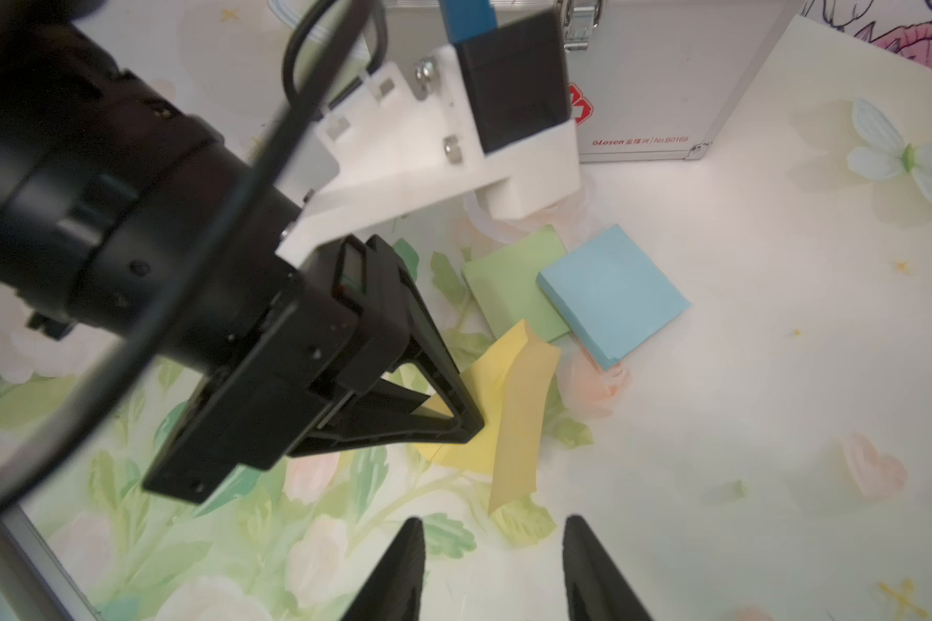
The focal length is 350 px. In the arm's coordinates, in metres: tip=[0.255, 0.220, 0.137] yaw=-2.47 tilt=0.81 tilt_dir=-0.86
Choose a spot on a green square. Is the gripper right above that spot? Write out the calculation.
Green square: pixel (500, 278)
Spot straight below the gripper: (502, 499)
Offset right in the image: about -0.002 m
Offset up in the image: about 0.139 m
Image right, in the arm's axes = (cos(yaw), sin(yaw)) = (cos(-2.47), sin(-2.47)) = (-0.783, -0.622)
Image up, in the arm's axes = (-sin(yaw), cos(yaw)) = (0.622, -0.783)
Move = offset right * image right + offset up * image up = -0.002 * (-0.783, -0.622) + 0.139 * (0.622, -0.783) = (0.088, -0.108) m
Goal = tip + move = (0.255, 0.220) + (0.088, -0.108) = (0.343, 0.112) m
Length of the move = sqrt(0.088^2 + (-0.108)^2) = 0.139 m
Lined up (within 0.02 m)? 0.139 >= 0.02, so no
